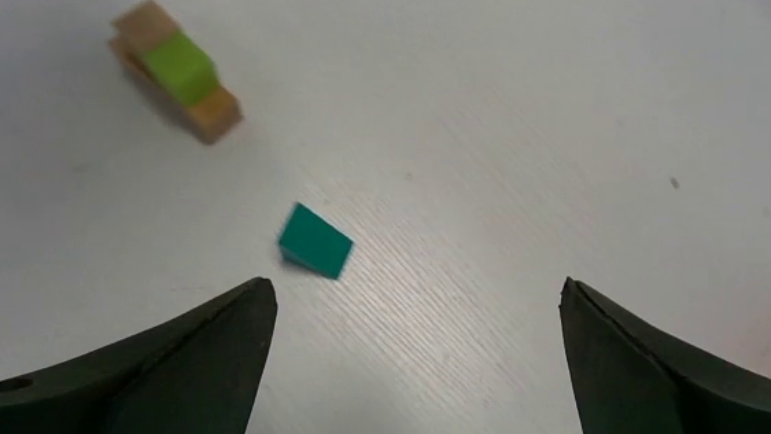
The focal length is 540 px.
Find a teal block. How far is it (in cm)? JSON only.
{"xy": [312, 245], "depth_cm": 29.6}
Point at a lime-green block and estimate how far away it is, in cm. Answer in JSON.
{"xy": [179, 63], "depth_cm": 27.9}
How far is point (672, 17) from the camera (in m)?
0.414
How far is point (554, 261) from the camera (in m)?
0.342
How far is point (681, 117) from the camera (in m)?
0.390
